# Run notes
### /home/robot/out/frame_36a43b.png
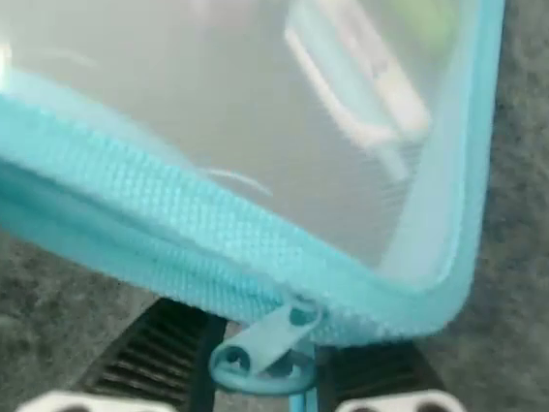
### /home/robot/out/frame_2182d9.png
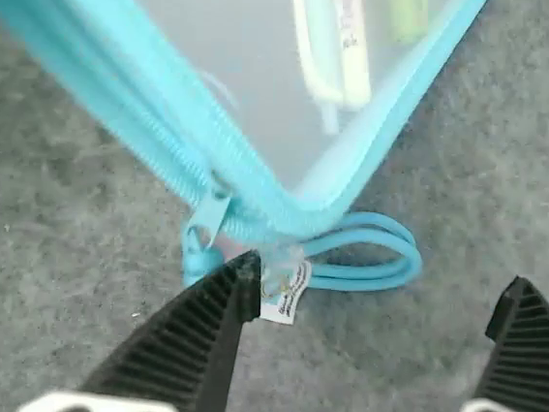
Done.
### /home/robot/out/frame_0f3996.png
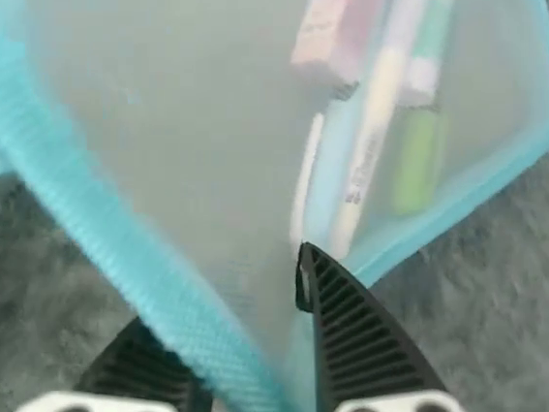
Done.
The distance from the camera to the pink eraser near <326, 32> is 16.6 cm.
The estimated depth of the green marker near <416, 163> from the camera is 17.1 cm.
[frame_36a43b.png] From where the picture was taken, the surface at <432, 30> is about 18.2 cm away.
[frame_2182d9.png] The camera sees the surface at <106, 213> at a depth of 18.8 cm.
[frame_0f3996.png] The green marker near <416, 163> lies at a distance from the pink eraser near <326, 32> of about 6.2 cm.
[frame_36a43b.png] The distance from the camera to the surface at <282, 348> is 8.7 cm.
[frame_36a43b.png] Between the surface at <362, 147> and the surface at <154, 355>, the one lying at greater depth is the surface at <362, 147>.
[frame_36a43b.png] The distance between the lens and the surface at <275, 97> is 16.9 cm.
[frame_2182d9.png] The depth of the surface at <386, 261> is 21.1 cm.
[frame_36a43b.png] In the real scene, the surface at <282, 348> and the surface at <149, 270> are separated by 3.2 cm, point to point.
